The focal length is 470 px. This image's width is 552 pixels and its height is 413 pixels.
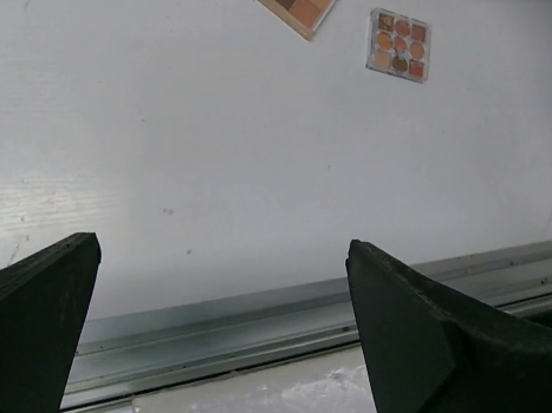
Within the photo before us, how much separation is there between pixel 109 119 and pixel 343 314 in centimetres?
28.5

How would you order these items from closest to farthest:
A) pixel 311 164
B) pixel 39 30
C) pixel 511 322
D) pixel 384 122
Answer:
pixel 511 322
pixel 39 30
pixel 311 164
pixel 384 122

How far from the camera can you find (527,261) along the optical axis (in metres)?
0.56

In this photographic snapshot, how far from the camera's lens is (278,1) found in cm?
45.3

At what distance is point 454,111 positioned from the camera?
52.5cm

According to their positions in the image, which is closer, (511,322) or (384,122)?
(511,322)

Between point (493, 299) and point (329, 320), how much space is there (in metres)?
0.21

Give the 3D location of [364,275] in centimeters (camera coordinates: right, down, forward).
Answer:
(2.5, 1.9, 13.4)

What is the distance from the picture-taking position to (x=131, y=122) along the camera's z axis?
393mm

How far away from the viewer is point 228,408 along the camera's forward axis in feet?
1.31

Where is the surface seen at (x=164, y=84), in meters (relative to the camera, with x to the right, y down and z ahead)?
(-0.099, -0.109, 0.406)

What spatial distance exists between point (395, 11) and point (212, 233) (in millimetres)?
315

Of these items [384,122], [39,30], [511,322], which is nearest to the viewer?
[511,322]

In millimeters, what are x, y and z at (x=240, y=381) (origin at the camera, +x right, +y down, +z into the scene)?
(-31, 152, 404)

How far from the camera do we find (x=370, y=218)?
47.5 centimetres

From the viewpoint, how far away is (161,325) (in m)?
0.39

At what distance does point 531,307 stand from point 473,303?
516 millimetres

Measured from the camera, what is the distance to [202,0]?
426 mm

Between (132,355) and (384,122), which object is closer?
(132,355)

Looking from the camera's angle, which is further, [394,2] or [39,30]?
[394,2]

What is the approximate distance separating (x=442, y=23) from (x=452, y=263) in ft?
0.88

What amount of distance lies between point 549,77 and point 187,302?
0.51m

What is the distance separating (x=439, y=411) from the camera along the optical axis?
0.289ft
